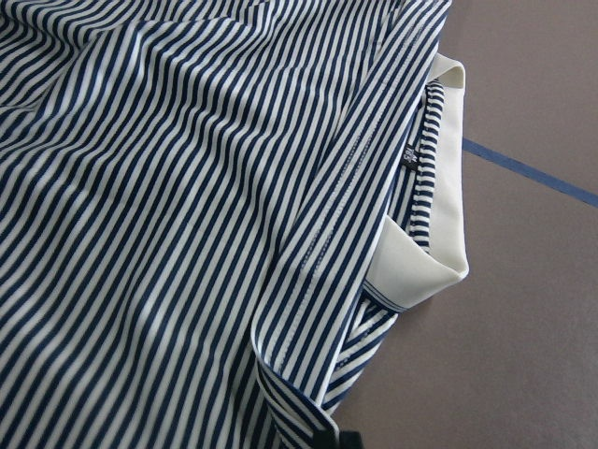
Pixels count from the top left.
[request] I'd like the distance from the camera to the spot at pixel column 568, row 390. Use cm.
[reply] 22.8 centimeters.
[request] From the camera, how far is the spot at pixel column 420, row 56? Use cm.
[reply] 28.2 centimeters.
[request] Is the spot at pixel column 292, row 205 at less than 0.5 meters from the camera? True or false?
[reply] True.
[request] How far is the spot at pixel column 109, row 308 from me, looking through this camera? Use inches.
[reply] 7.7 inches.
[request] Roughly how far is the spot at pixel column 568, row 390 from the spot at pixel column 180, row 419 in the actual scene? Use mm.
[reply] 198 millimeters.
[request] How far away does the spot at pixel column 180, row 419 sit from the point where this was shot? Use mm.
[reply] 177 millimeters.
